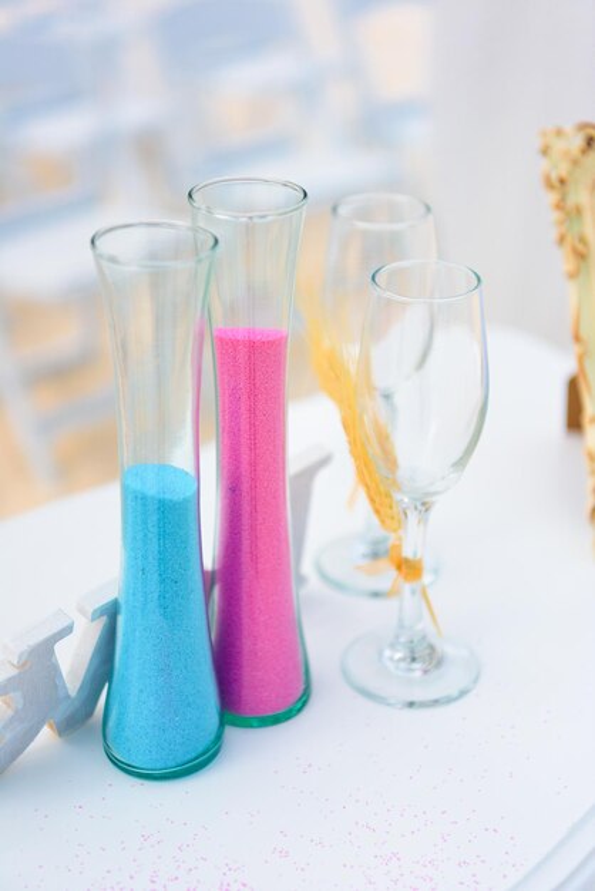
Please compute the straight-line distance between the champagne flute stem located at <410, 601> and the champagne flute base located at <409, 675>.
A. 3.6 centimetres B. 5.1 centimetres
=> A
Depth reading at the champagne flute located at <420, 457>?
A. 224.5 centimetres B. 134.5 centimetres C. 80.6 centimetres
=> C
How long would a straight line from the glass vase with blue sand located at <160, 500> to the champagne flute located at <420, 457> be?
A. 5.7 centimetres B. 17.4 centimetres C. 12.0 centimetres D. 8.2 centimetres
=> C
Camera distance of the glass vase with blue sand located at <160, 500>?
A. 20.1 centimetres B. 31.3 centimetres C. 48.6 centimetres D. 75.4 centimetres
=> D
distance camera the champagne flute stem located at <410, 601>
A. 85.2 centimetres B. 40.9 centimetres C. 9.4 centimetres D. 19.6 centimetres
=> A
